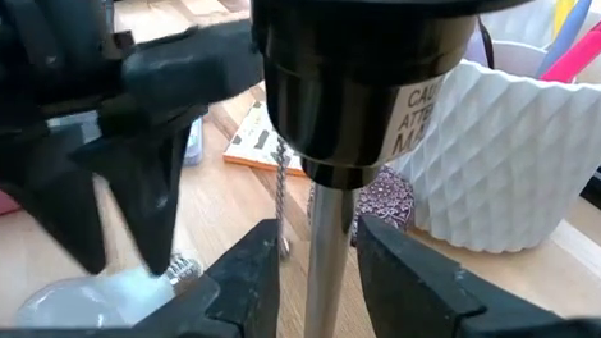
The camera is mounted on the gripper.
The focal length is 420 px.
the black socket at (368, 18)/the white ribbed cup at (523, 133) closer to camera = The black socket.
